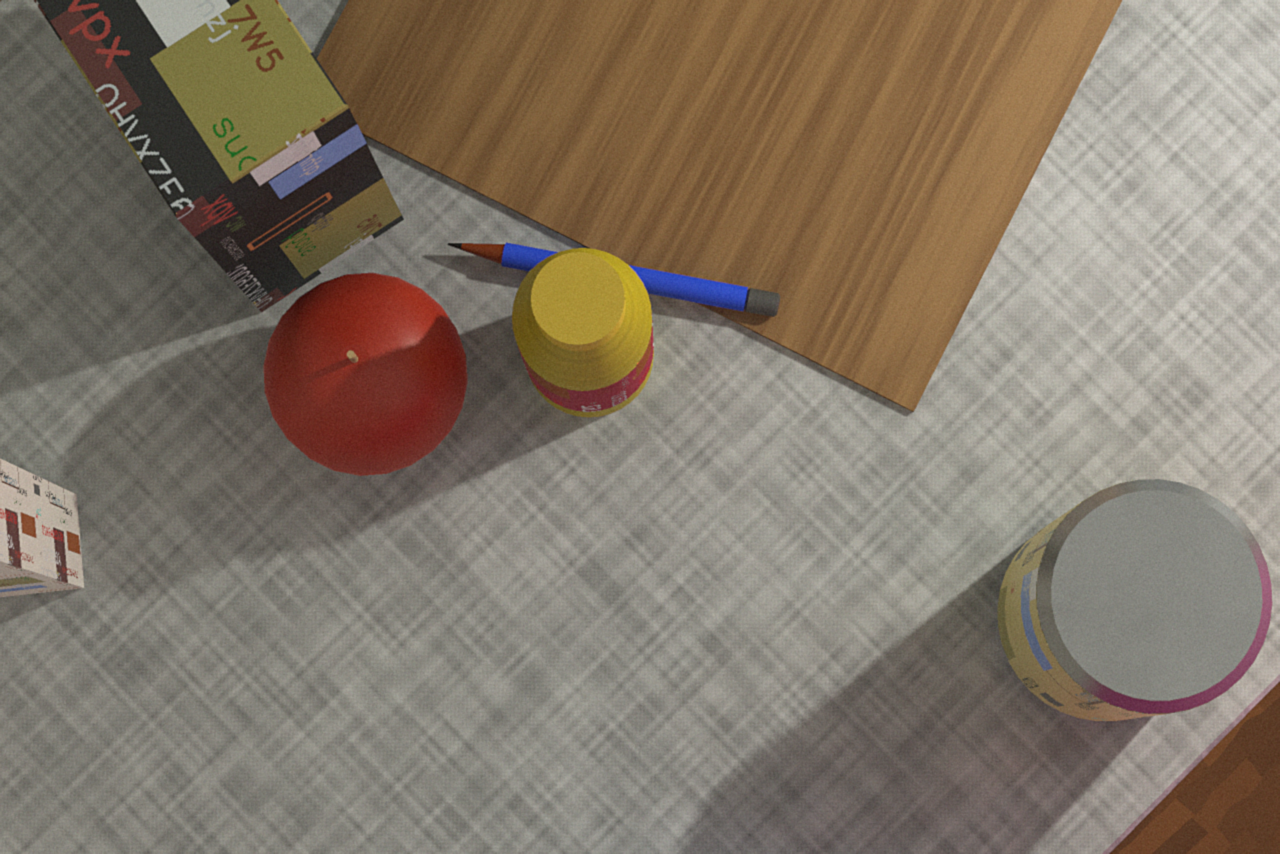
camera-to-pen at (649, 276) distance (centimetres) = 93.0
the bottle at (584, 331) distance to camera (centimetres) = 82.9
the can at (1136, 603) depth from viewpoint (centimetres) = 81.4
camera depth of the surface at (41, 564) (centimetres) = 86.8
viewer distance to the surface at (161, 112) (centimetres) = 78.4
